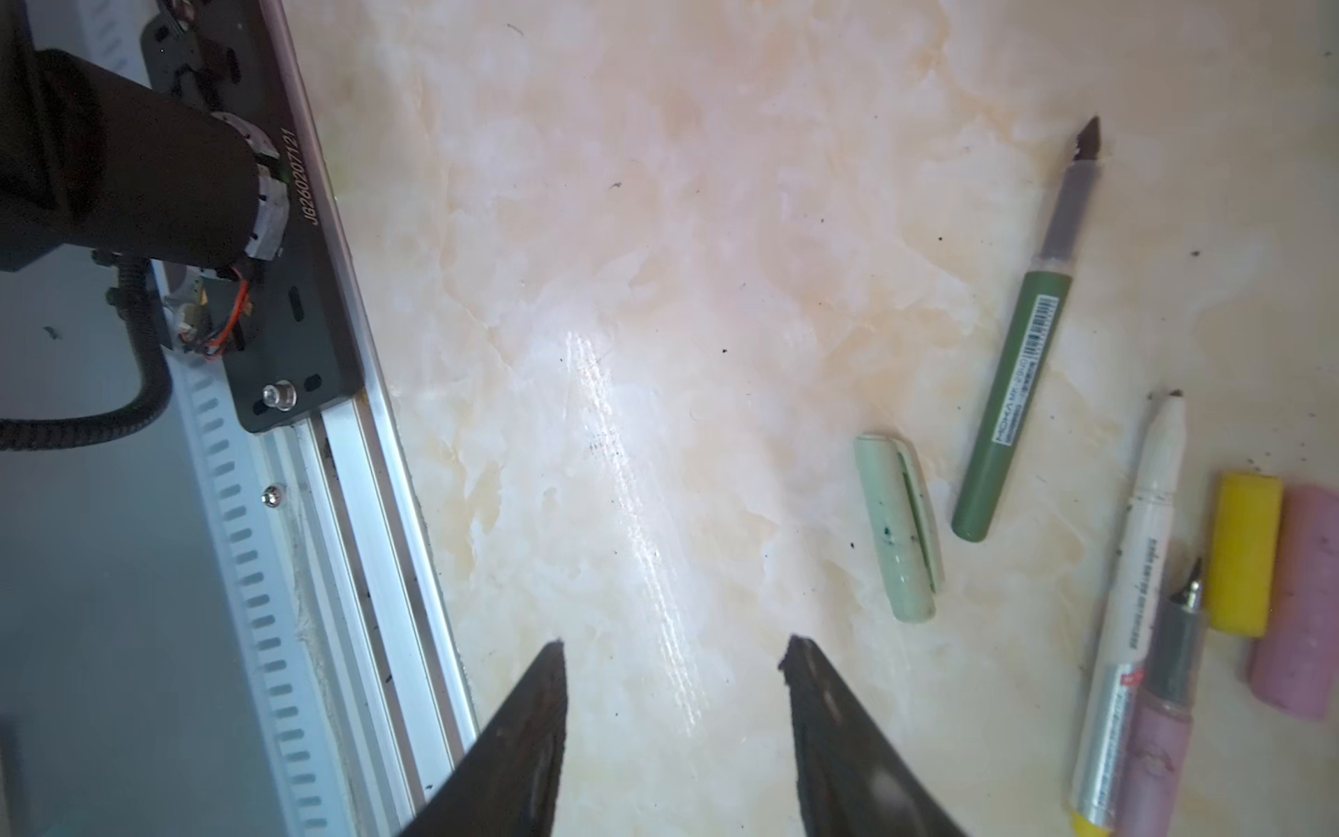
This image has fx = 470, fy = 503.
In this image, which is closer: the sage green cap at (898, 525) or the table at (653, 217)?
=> sage green cap
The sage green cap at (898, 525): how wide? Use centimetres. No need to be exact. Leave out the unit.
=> 2
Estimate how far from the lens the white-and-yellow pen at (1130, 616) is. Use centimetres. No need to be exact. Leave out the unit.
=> 14
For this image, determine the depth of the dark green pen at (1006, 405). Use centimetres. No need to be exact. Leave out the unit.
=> 14
